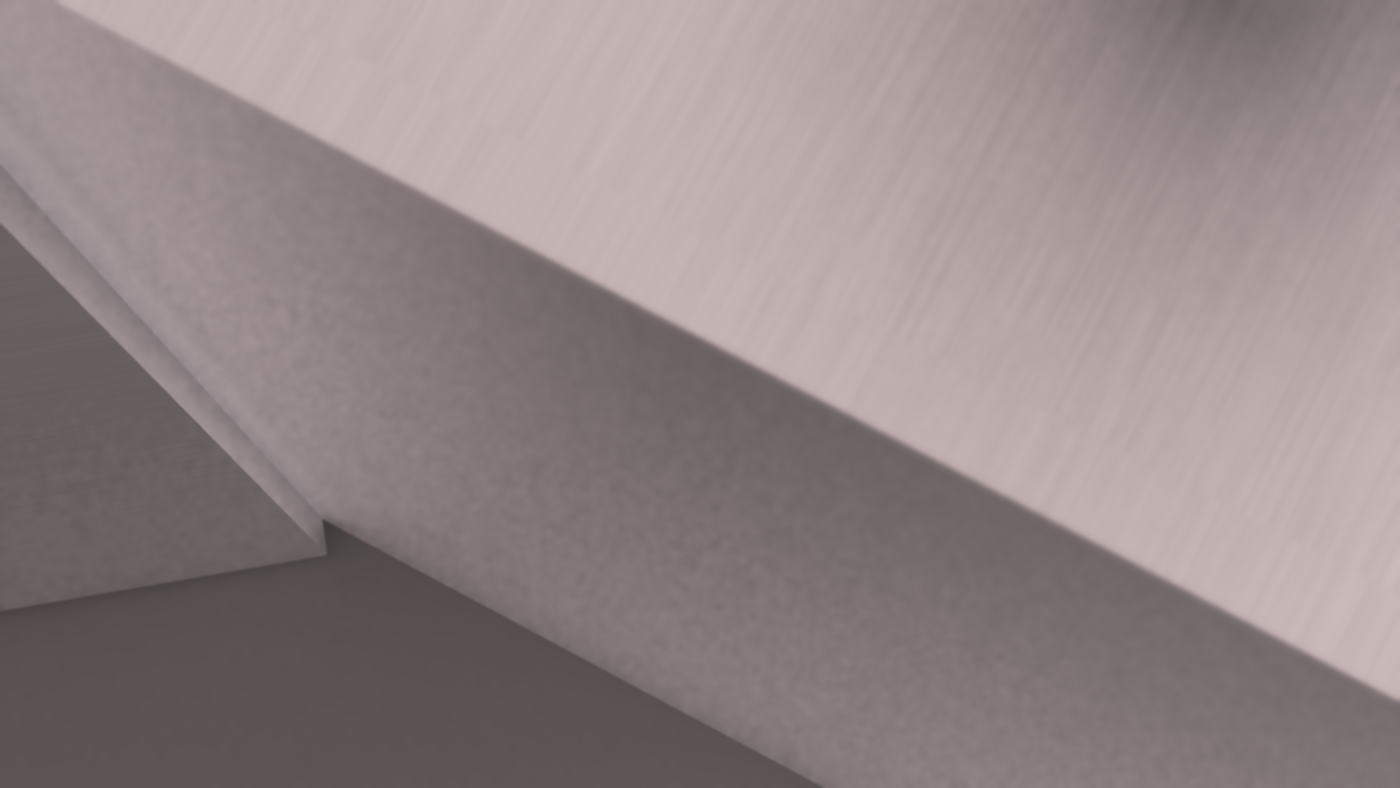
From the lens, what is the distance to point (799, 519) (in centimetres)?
30.1

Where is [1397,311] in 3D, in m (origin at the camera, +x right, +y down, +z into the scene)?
(0.062, -0.007, 0.237)

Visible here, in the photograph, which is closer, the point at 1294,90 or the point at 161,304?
the point at 1294,90

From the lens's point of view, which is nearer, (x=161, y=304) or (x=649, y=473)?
(x=649, y=473)

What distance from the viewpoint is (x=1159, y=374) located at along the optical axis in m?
0.236

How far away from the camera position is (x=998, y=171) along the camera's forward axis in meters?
0.239

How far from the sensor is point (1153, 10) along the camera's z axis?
24.2cm

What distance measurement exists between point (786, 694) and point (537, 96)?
266 millimetres

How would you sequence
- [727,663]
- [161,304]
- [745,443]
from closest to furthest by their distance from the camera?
[745,443] → [161,304] → [727,663]

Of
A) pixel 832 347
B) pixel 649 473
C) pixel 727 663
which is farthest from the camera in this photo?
pixel 727 663

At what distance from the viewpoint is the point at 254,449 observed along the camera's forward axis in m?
0.567

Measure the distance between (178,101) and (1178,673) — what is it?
114 millimetres

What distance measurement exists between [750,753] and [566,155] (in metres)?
0.437

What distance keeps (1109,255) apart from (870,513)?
4.8 centimetres

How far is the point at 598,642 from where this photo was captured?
59.7 centimetres

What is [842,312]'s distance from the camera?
236 millimetres

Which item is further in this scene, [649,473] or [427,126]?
[649,473]

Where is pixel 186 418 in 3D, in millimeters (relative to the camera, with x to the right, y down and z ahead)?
(-94, 4, 490)

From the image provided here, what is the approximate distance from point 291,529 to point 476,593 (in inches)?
1.94

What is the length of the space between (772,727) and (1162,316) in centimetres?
34.7

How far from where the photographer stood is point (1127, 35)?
242mm

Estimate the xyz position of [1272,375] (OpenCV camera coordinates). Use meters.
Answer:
(0.050, -0.002, 0.236)

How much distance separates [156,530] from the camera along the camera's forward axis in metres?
0.595
